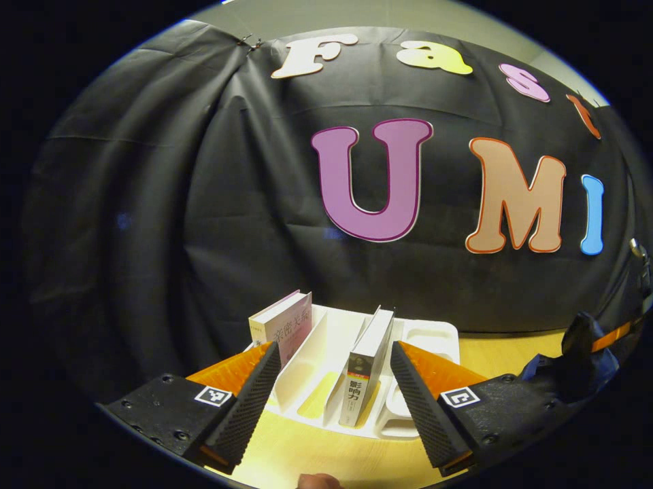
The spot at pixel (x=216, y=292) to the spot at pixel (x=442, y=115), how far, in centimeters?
about 84.5 centimetres
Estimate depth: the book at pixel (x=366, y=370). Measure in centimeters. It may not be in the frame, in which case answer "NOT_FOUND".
about 21.6 centimetres
